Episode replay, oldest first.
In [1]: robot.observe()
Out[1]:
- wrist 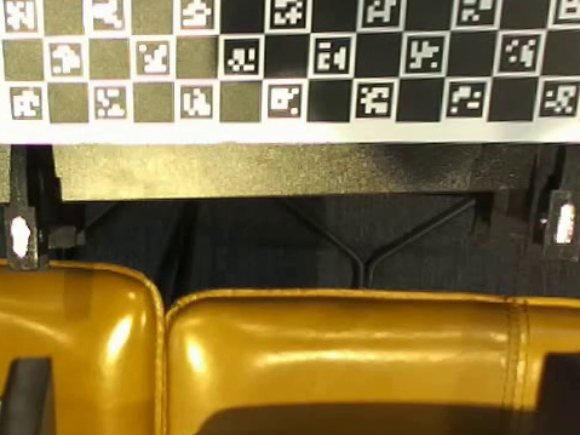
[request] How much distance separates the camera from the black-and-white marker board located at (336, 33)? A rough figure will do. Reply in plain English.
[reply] Looks like 0.40 m.
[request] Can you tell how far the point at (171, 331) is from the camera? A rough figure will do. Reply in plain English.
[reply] Close to 0.56 m.
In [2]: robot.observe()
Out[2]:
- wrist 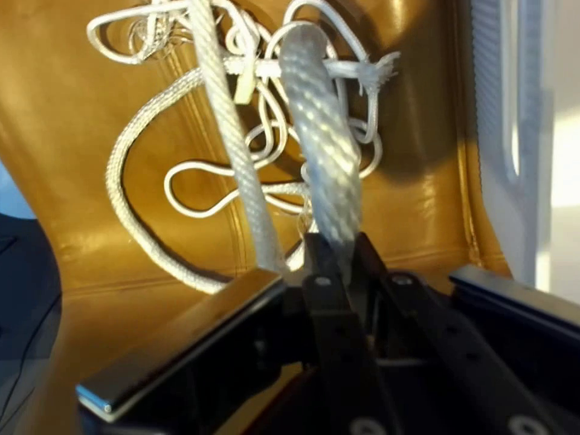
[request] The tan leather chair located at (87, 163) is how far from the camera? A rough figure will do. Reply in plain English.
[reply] Somewhere near 0.42 m.
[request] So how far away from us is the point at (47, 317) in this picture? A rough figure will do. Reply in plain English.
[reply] Looks like 1.65 m.
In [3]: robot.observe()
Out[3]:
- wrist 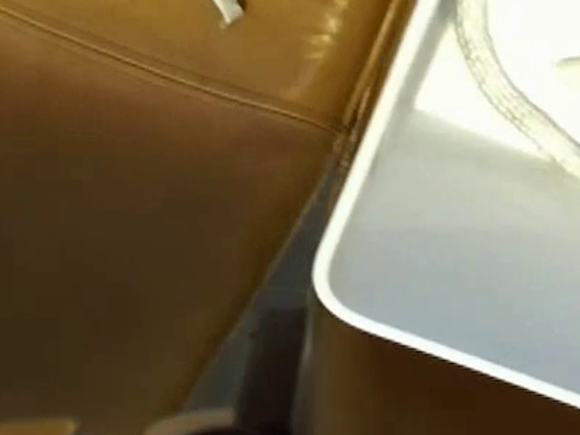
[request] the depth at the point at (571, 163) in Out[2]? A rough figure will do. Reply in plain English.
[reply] I'd say 0.33 m.
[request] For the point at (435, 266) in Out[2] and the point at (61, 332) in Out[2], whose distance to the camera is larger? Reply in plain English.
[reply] The point at (61, 332) in Out[2] is the farther one.
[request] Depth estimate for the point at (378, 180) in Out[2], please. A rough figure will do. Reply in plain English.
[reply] Maybe 0.38 m.
